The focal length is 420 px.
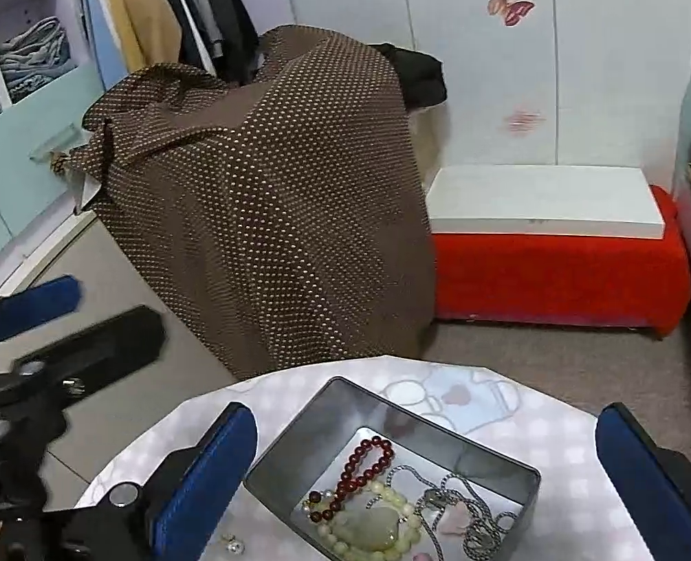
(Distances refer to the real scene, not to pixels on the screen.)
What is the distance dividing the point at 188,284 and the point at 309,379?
0.612 metres

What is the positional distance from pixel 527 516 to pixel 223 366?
1.062 metres

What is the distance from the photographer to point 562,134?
105.0 centimetres

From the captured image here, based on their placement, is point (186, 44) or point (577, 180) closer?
point (186, 44)

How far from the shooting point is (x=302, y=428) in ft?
0.833

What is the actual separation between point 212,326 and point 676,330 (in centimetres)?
127.3

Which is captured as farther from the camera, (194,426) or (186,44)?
(186,44)

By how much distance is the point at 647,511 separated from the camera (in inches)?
2.51

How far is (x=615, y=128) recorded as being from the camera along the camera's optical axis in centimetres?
96.0

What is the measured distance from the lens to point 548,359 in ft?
3.484

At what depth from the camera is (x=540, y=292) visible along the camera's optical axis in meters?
1.023

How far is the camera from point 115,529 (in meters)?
0.060

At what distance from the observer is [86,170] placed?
701 mm

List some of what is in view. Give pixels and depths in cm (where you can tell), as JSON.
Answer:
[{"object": "brown dotted cloth", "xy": [268, 199], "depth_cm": 59.4}, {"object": "silver chain", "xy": [461, 515]}, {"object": "red bench", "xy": [557, 267], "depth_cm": 95.3}, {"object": "dark red bead bracelet", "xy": [361, 470]}, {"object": "jade-like pendant", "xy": [375, 529], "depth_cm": 23.5}]

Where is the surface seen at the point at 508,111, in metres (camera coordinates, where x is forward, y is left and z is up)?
(1.078, -0.447, 0.488)

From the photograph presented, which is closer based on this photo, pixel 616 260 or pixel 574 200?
pixel 616 260

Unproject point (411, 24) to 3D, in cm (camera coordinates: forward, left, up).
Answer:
(101.4, -15.2, 71.0)

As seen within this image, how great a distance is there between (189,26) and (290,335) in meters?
0.824
